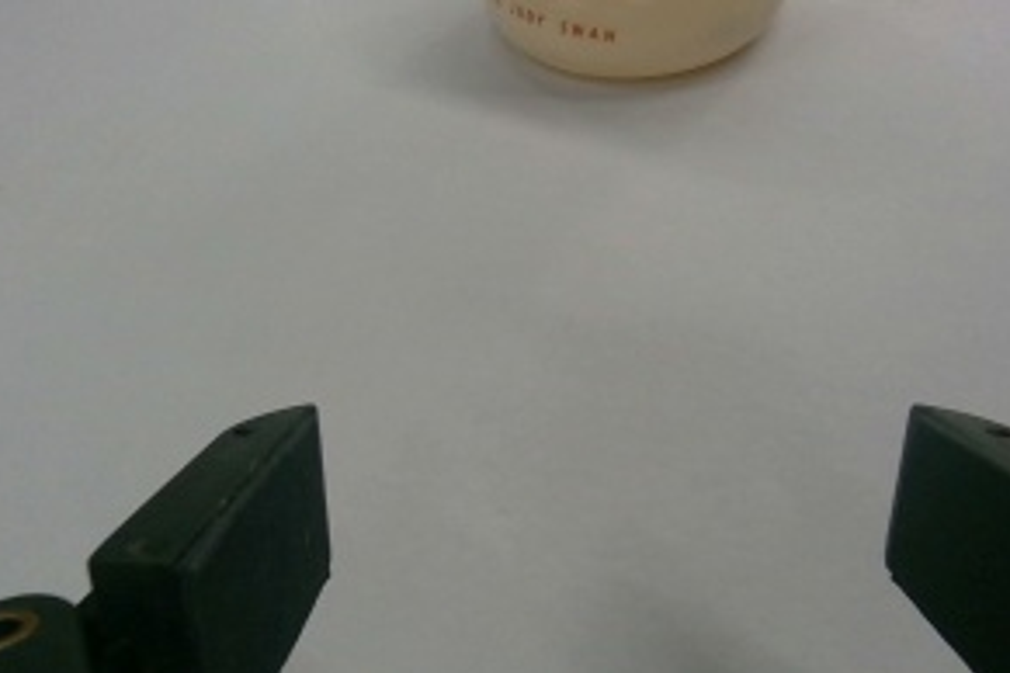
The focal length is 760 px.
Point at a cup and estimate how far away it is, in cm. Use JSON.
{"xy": [636, 39], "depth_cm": 22.5}
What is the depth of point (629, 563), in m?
0.149
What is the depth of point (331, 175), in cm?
22.9
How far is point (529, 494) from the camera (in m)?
0.160
